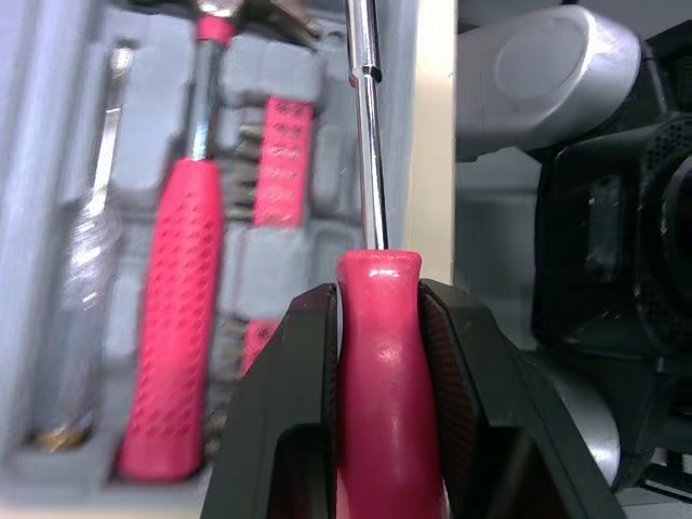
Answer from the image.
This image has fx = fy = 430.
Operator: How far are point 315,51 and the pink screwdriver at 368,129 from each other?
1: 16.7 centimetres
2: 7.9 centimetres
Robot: 2
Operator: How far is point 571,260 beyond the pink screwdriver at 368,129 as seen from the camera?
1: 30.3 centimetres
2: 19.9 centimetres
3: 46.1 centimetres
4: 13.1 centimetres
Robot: 4
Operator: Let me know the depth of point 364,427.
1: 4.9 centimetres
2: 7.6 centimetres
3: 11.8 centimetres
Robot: 2
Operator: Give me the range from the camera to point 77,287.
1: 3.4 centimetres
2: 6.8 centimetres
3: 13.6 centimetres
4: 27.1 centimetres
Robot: 3
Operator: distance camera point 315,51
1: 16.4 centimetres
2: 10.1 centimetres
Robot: 1
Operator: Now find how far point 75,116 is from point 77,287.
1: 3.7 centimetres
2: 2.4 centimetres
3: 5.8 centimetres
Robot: 3
